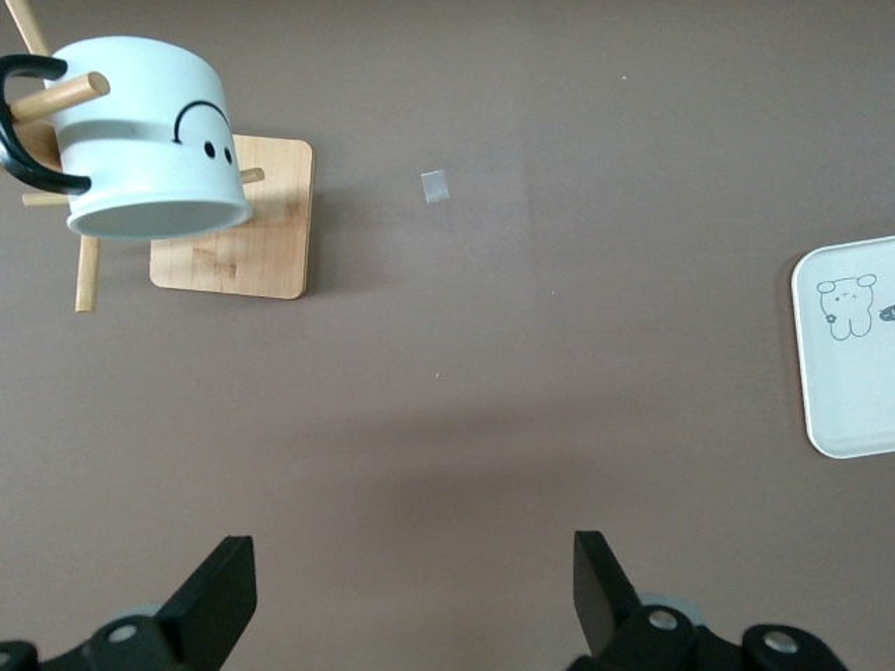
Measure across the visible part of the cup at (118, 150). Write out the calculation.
Actual span ≈ 11.4 cm
Edge pixels: (96, 38), (136, 239)
Span in the image = √((136 - 96)² + (239 - 38)²) = 205 px
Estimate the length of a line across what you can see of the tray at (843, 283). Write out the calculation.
Actual span ≈ 21.9 cm
Edge pixels: (843, 245), (843, 457)
Span in the image = 457 - 245 = 212 px
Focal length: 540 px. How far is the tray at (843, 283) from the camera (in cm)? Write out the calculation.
Depth = focal length · actual span / span in the image = 540 · 21.9 / 212 = 55.8 cm
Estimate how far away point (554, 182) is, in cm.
54.6
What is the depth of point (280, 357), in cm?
56.9
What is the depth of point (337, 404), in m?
0.571
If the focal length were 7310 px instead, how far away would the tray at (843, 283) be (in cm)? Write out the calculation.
Depth = focal length · actual span / span in the image = 7310 · 21.9 / 212 = 755.1 cm
